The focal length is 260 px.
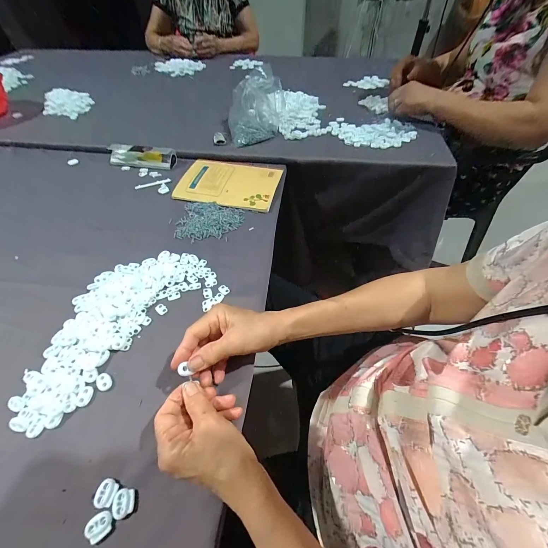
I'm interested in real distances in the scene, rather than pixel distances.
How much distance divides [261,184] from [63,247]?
39.3 centimetres

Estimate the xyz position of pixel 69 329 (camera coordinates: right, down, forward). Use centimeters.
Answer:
(-27.9, 7.5, 36.0)

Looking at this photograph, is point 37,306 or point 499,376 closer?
point 499,376

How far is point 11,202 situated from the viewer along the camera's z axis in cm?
58.0

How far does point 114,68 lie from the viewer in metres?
1.16

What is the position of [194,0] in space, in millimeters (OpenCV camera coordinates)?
(-403, -1389, 1342)

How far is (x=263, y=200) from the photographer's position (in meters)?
0.54

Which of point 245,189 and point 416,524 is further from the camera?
point 245,189

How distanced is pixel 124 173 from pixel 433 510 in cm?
77.4

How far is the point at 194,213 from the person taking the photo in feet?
1.72

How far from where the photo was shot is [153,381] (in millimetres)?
322

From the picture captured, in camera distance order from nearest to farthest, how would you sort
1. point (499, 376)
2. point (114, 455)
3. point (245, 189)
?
1. point (499, 376)
2. point (114, 455)
3. point (245, 189)

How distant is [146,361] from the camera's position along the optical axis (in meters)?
0.34

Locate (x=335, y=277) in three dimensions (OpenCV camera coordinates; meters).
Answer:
(0.208, 0.010, 0.897)

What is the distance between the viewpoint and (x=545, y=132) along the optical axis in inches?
23.76

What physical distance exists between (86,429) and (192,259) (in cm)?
25.7

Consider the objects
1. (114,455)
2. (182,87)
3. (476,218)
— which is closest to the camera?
(114,455)

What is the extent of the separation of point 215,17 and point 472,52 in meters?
1.27

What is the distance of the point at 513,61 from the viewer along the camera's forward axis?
2.034 ft

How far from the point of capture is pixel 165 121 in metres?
1.32

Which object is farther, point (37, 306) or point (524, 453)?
point (37, 306)

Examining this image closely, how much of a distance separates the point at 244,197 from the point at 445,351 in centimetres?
43.1

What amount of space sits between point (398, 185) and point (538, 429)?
0.60 meters
